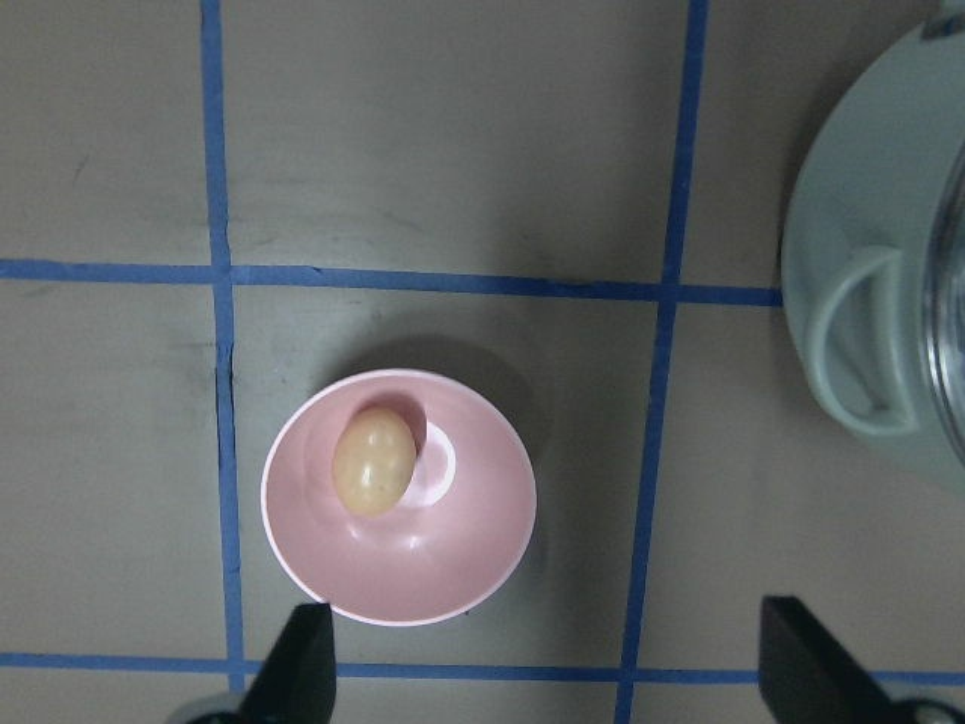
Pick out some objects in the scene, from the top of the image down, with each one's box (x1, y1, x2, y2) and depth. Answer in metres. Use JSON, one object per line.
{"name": "pink bowl", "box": [261, 370, 535, 626], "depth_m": 0.385}
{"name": "brown egg", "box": [332, 407, 416, 516], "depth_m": 0.354}

